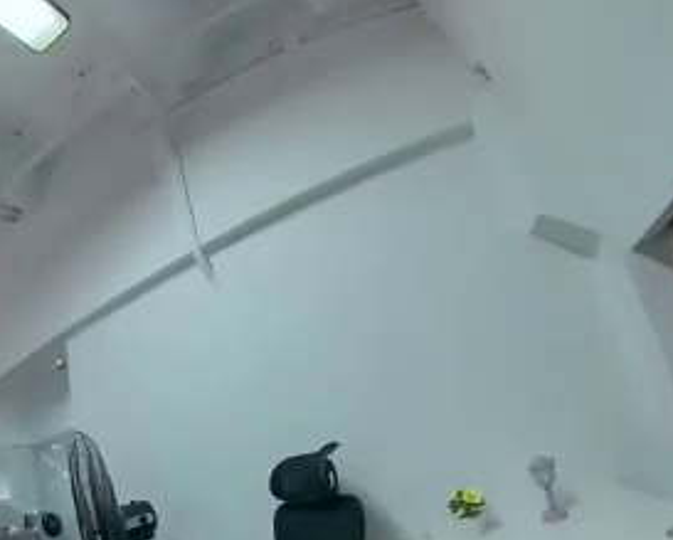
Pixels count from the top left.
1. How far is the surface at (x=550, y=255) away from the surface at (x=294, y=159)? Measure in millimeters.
1056 mm
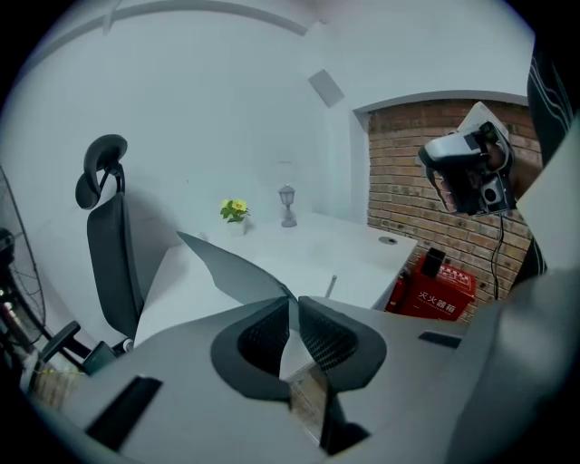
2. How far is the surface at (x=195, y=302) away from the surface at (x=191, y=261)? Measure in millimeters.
195 mm
